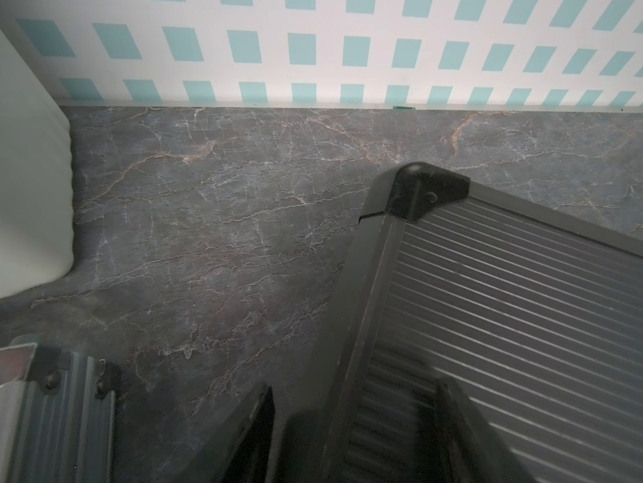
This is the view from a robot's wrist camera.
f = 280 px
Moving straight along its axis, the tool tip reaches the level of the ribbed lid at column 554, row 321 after 3.4 centimetres.
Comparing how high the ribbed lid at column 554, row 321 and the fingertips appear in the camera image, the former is higher.
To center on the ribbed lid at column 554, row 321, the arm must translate right.
